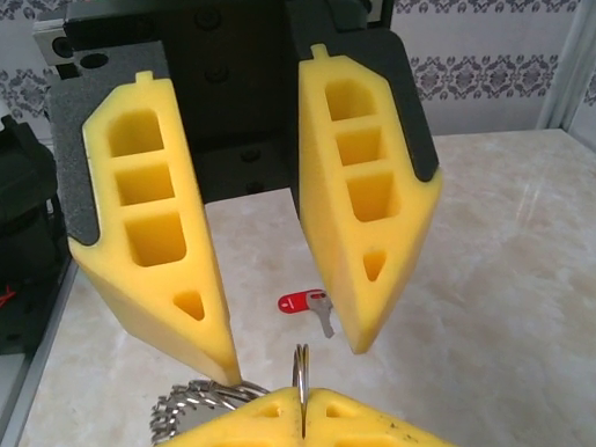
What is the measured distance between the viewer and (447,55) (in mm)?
716

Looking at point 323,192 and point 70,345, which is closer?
point 323,192

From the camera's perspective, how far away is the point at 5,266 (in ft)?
1.326

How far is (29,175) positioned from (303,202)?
13.04 inches

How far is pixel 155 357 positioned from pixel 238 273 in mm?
119

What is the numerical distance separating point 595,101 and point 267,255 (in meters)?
0.613

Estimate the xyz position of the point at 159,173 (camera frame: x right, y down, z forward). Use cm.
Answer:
(-2.9, -1.0, 9.6)

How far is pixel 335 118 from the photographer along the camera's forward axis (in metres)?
0.112

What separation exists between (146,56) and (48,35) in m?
0.031

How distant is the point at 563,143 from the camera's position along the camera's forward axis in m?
0.708

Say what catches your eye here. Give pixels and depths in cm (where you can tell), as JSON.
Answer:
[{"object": "keyring", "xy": [301, 366]}, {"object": "desk", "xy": [535, 307], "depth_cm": 42.0}, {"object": "loose key", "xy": [306, 303], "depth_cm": 41.9}]

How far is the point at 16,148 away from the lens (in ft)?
1.214

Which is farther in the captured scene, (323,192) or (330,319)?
(330,319)

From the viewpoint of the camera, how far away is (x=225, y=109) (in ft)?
0.449

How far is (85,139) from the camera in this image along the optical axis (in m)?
0.095

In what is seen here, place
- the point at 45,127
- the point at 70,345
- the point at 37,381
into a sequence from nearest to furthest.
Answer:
the point at 37,381 < the point at 70,345 < the point at 45,127

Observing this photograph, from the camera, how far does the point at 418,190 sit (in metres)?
0.098

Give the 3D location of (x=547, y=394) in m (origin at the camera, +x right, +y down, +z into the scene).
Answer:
(0.195, 0.133, 0.344)
